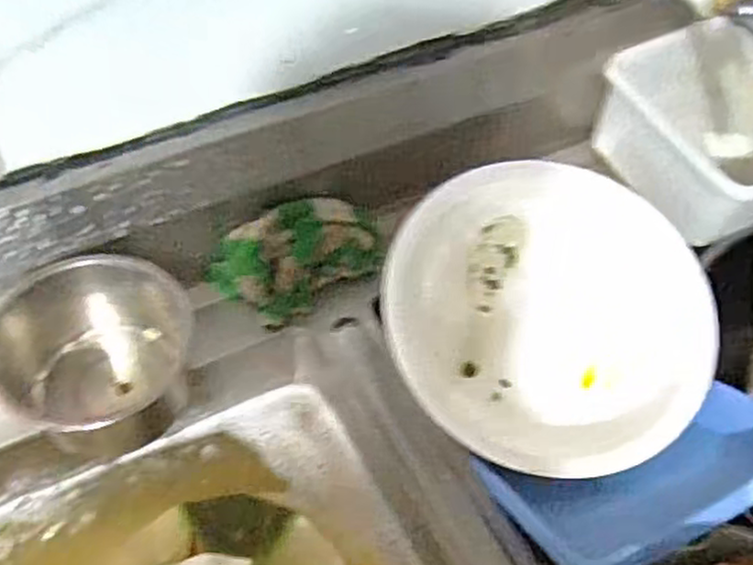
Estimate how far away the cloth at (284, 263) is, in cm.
58.1
